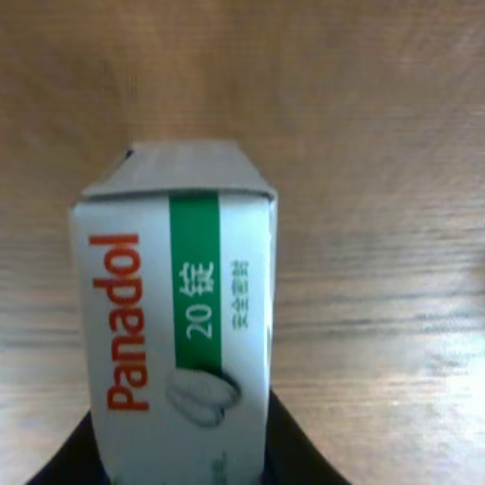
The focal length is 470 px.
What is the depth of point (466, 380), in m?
0.148
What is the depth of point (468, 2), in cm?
12.0
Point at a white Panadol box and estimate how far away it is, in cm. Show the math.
Location: (173, 325)
Opposite edges: (81, 312), (272, 312)
Span in the image = 272 - 81 = 191 px
Real span: about 2.3 cm
Distance from the camera = focal length * real span / span in the image = 470 * 2.3 / 191 = 5.7 cm
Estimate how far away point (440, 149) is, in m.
0.130
